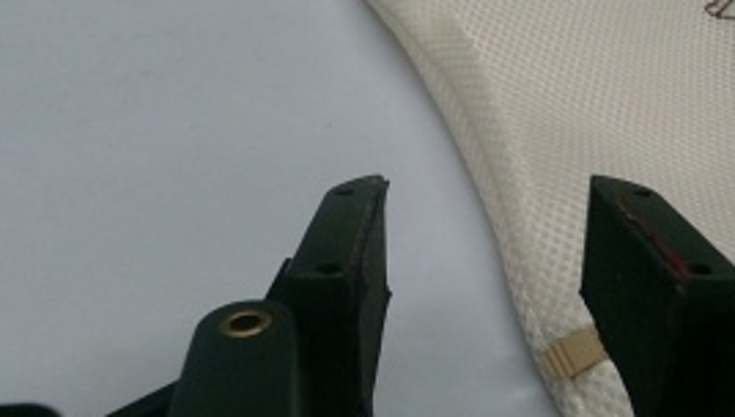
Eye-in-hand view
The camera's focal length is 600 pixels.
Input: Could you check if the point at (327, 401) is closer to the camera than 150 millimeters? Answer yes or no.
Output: Yes
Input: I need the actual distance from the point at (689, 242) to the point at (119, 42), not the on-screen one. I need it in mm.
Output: 252 millimeters
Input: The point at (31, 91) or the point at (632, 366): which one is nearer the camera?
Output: The point at (632, 366)
